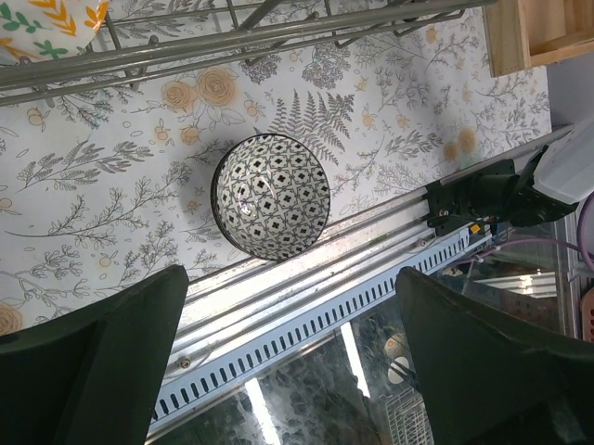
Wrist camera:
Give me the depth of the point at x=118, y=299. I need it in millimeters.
104 mm
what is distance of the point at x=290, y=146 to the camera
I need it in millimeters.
331 mm
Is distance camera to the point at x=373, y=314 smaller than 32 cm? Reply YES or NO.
NO
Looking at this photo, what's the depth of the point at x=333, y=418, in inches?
18.6 in
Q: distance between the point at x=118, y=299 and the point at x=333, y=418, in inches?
17.6 in
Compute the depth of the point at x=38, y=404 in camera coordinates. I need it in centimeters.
6.5 cm
